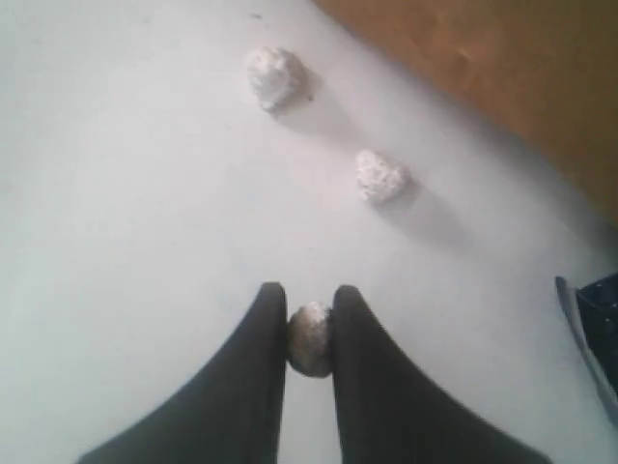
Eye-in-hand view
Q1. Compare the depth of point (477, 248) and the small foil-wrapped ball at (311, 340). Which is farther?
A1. Point (477, 248)

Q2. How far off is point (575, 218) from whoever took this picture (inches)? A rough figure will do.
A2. ~7 in

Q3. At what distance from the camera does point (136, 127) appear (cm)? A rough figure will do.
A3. ~19 cm

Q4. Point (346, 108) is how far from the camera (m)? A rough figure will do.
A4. ~0.19 m

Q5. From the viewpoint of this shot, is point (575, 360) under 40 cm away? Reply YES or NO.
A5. YES

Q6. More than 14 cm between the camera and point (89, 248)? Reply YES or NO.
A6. YES

